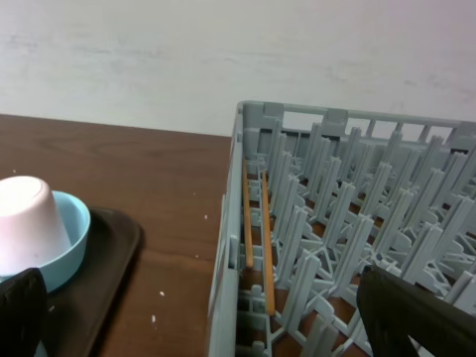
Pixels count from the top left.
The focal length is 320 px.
left or right of the jaws: the white cup at x=22, y=228

Left.

What is the vertical displacement of the black tray at x=79, y=302 from the gripper axis in the tool frame?

Down: 144 mm.

How much more must the gripper move forward for its fingers to be level with the white cup at x=22, y=228?

139 mm.

how far do I still have to push forward to be even with the black tray at x=79, y=302

135 mm.

